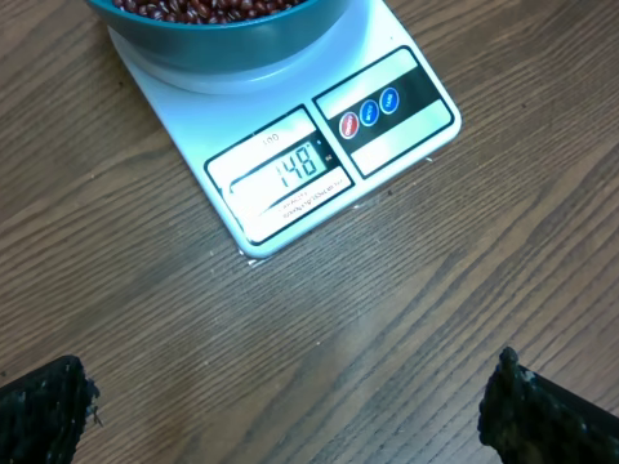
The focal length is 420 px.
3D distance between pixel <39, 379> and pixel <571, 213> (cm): 28.1
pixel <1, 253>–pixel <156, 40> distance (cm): 16.1
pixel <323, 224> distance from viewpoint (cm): 24.9
